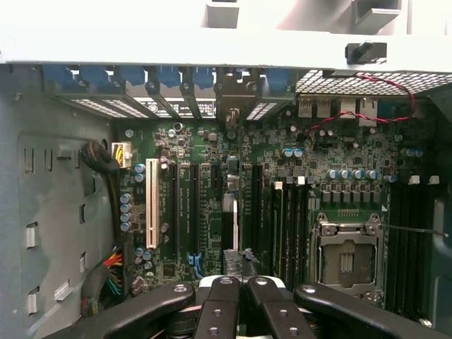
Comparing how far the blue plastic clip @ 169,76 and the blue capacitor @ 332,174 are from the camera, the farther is the blue capacitor.
